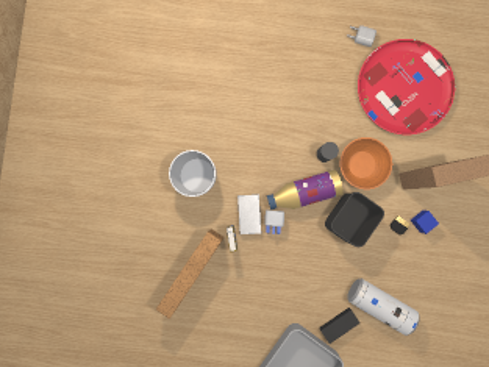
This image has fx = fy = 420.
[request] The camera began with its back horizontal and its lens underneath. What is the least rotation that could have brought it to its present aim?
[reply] 2 degrees.
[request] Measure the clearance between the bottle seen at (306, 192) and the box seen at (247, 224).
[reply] 0.016 m.
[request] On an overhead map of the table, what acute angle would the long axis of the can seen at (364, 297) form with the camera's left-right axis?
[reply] 31 degrees.
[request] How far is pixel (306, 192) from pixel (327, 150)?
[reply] 0.090 m.
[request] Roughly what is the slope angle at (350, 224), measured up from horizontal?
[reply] 0 degrees.
